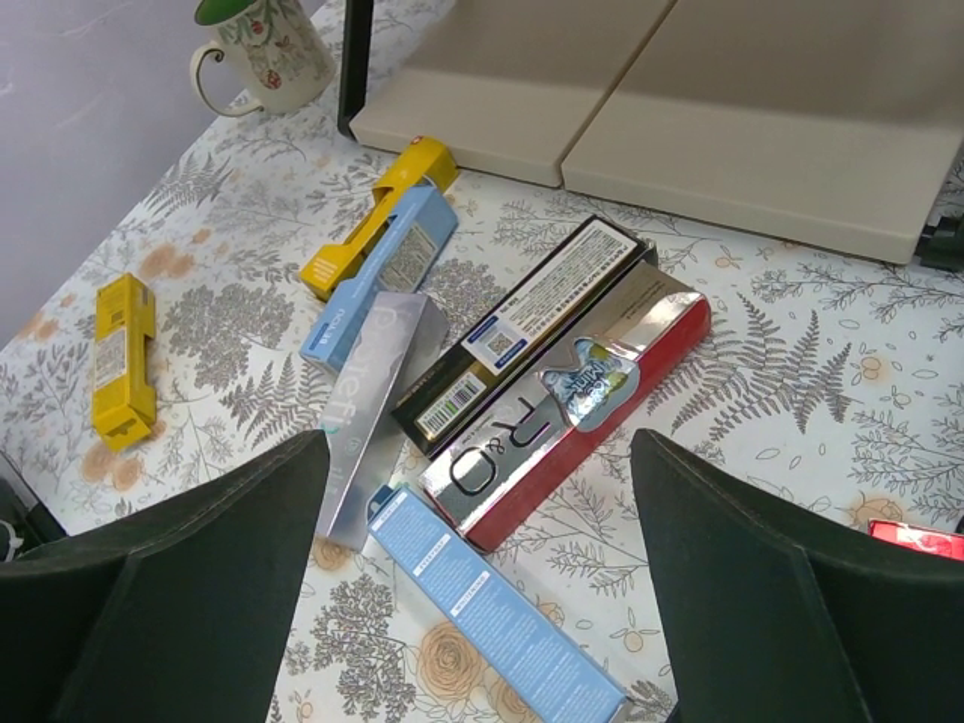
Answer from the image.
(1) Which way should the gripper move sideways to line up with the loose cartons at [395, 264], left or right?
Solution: left
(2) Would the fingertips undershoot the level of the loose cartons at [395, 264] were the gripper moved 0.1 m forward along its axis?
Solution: yes
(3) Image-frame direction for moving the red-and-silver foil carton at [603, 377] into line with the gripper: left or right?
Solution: left
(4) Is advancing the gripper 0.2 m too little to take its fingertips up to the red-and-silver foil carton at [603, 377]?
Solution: no
